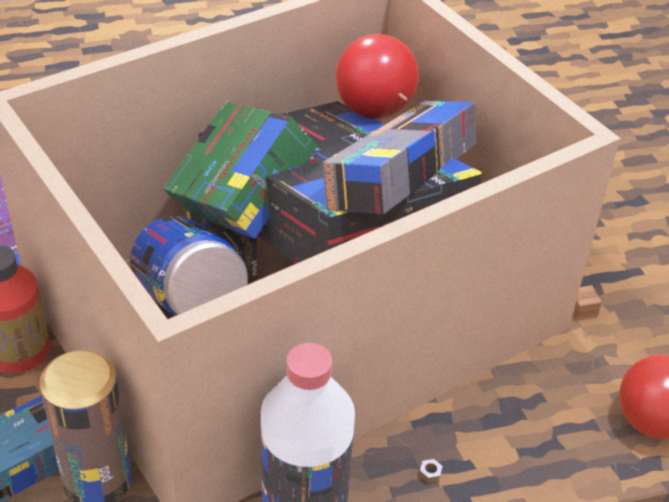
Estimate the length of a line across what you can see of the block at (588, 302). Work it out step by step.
Actual size ≈ 2.9 cm
Edge pixels: (584, 318), (592, 288)
Size in pixels = √((592 − 584)² + (318 − 288)²) = 31 px
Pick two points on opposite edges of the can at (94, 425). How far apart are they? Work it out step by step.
Actual size ≈ 5.2 cm
Edge pixels: (51, 433), (123, 421)
Size in pixels = √((123 − 51)² + (433 − 421)²) = 73 px
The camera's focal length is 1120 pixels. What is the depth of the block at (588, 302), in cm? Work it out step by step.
Distance = focal length × actual size / size in pixels = 1120 × 2.9 / 31 = 104.8 cm
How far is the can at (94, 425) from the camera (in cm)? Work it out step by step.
Distance = focal length × actual size / size in pixels = 1120 × 5.2 / 73 = 79.8 cm
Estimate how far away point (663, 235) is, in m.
1.117
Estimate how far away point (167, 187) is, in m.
0.947
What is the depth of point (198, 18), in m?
1.370
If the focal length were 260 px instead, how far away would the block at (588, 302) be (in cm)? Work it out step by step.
Distance = focal length × actual size / size in pixels = 260 × 2.9 / 31 = 24.3 cm
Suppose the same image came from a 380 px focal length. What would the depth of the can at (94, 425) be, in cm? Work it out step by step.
Distance = focal length × actual size / size in pixels = 380 × 5.2 / 73 = 27.1 cm
